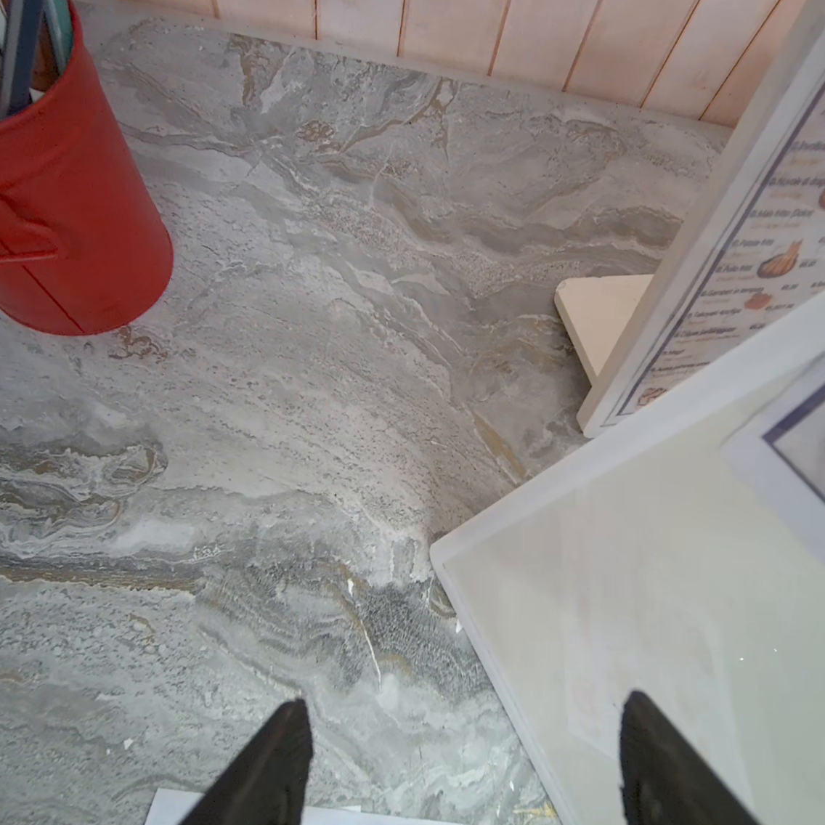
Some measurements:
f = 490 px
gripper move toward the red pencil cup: 17 centimeters to the left; 8 centimeters up; 14 centimeters forward.
